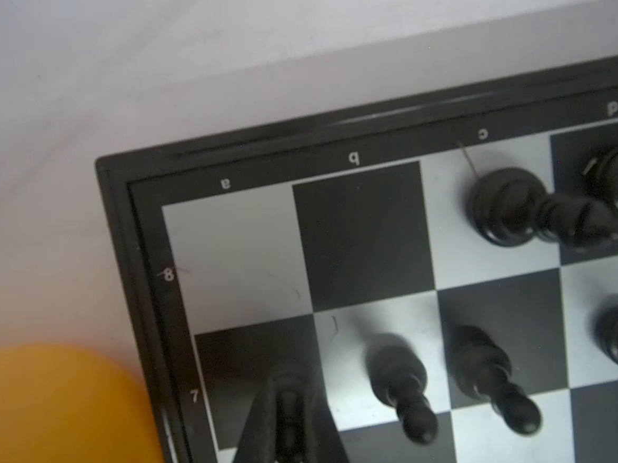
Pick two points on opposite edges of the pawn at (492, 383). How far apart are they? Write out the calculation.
Physical size ~ 1.3 cm
Edges: (477, 399), (511, 365)
Apparent size = sqrt((511 - 477)**2 + (399 - 365)**2) = 48 px
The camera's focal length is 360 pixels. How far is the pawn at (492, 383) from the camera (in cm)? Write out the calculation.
Depth = focal length * physical size / apparent size = 360 * 1.3 / 48 = 9.8 cm
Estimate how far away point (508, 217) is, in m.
0.09
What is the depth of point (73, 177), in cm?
11.6
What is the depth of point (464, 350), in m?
0.10
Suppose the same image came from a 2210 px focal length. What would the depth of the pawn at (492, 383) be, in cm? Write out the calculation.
Depth = focal length * physical size / apparent size = 2210 * 1.3 / 48 = 59.9 cm
